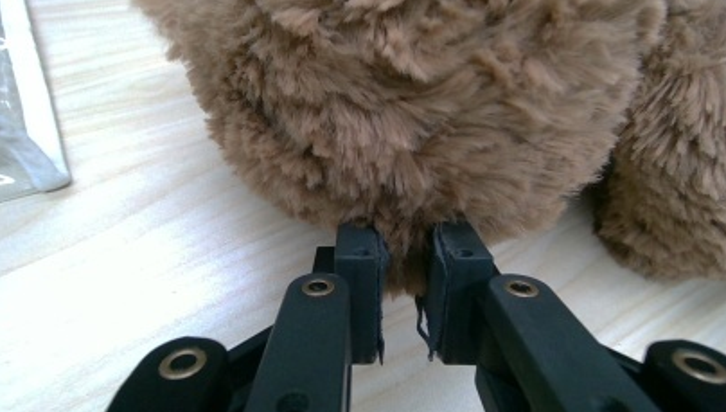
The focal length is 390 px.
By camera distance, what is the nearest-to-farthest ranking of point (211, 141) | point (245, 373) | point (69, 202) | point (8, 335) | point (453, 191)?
1. point (245, 373)
2. point (453, 191)
3. point (8, 335)
4. point (69, 202)
5. point (211, 141)

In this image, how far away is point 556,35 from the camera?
0.072m

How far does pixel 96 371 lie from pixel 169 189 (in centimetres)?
7.2

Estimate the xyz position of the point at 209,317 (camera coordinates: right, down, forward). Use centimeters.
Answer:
(-5.4, 3.9, 13.7)

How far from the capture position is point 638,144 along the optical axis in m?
0.141

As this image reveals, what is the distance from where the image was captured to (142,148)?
172 millimetres

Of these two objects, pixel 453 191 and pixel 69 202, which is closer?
pixel 453 191

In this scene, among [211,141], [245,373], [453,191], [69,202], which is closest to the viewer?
[245,373]

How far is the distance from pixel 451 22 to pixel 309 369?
63 millimetres

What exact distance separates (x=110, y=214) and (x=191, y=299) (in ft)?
0.166

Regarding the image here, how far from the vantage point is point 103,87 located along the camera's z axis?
0.621ft

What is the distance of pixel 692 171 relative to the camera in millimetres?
135

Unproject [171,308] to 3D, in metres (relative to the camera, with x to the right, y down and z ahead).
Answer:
(-0.067, 0.036, 0.137)

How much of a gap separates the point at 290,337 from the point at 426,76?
5.2 centimetres

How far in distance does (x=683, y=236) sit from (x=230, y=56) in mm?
167

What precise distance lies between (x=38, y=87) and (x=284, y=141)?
166 millimetres

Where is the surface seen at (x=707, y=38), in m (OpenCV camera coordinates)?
(0.111, -0.054, 0.125)

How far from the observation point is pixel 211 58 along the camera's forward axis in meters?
0.082

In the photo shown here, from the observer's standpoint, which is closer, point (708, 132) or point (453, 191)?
point (453, 191)

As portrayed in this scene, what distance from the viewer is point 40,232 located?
146 millimetres

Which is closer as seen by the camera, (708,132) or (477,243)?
(477,243)

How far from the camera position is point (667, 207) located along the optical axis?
0.144m

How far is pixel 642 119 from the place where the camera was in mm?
139
